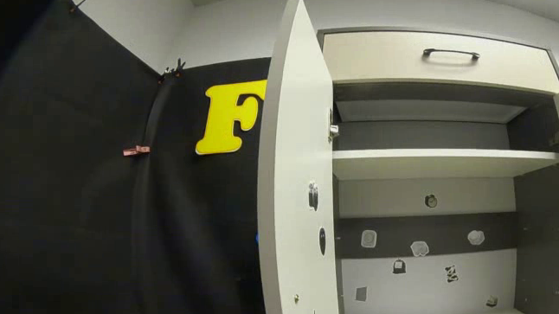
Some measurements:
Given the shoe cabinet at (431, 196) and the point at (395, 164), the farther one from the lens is the shoe cabinet at (431, 196).
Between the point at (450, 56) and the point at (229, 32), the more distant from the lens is the point at (229, 32).
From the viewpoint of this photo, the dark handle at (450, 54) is 0.11 m away.
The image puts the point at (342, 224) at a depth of 0.17 m.
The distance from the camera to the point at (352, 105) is 0.15 m.
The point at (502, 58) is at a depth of 0.10 m.
